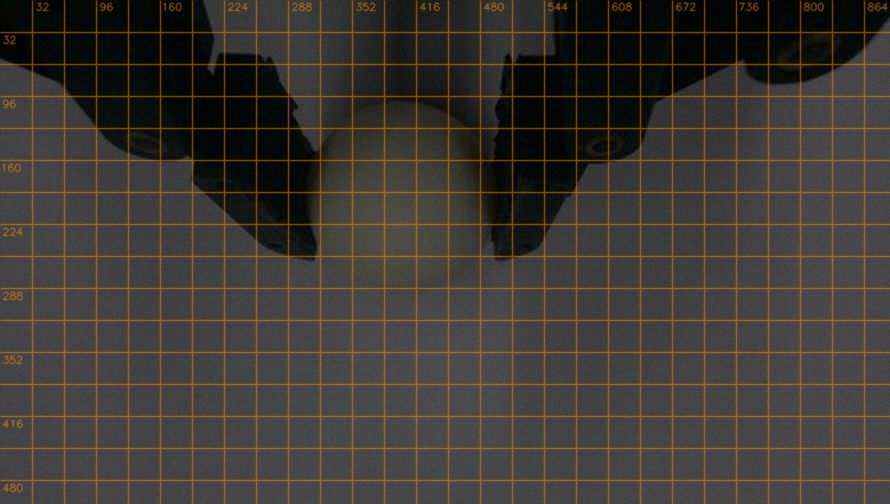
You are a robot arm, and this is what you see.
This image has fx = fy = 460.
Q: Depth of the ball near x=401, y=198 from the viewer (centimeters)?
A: 7.3 cm
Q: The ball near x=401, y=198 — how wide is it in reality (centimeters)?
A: 3.3 cm
